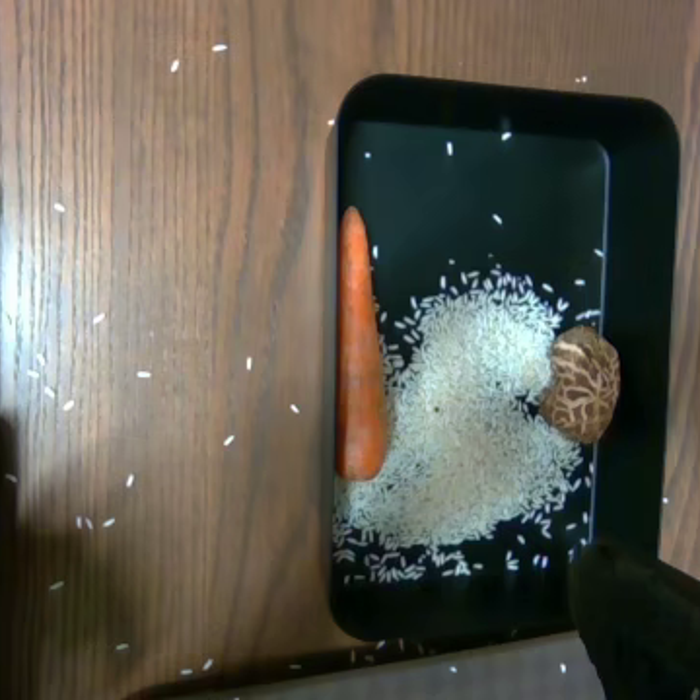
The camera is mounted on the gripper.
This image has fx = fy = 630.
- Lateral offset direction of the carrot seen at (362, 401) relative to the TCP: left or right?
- right
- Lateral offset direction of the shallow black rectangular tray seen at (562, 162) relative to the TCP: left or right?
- right
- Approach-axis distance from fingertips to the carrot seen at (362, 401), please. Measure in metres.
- 0.196 m
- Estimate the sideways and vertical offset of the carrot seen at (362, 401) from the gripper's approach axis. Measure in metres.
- 0.043 m right, 0.086 m down
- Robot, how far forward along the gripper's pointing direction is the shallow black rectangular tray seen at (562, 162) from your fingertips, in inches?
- 11.4 in
